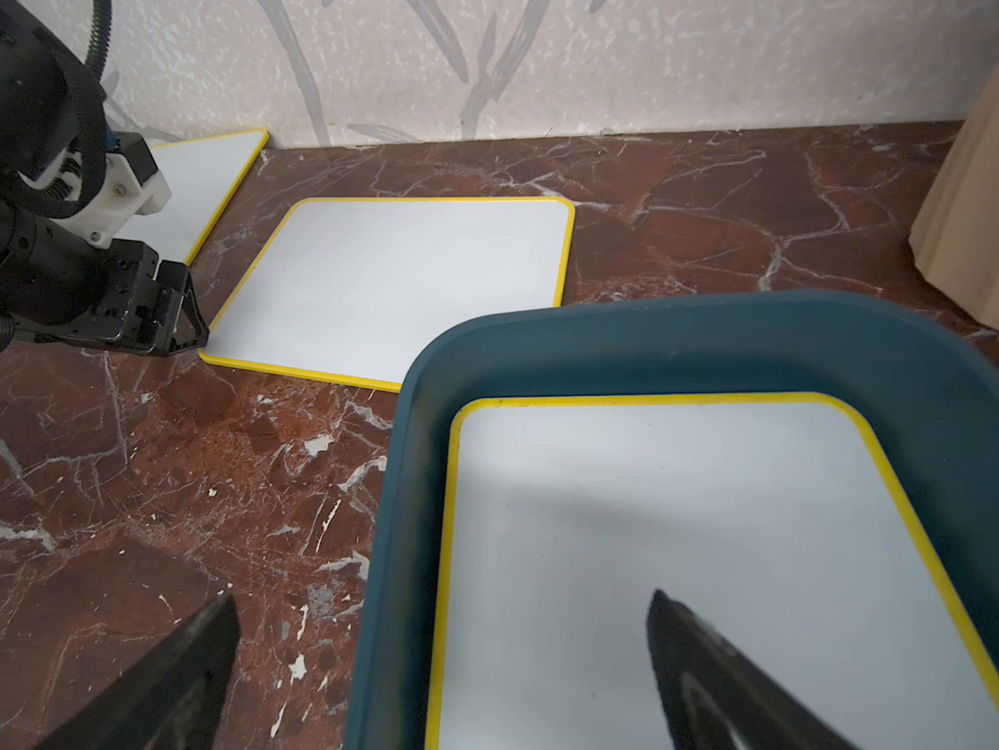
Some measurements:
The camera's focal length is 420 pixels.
Q: From the jaws, how far left or right is the dark teal plastic storage box at (x=697, y=338) (cm)? Reply in plain English.
A: From here, 13.8 cm right.
Q: How far forward must the end effector still travel before its fingertips come level with the dark teal plastic storage box at (x=697, y=338) (cm)? Reply in plain English.
A: 15.1 cm forward.
Q: How far do you have to raise or lower the gripper, in its own frame, to point straight at the dark teal plastic storage box at (x=697, y=338) (cm)? Reply in plain English.
A: Around 0.4 cm up, I think.
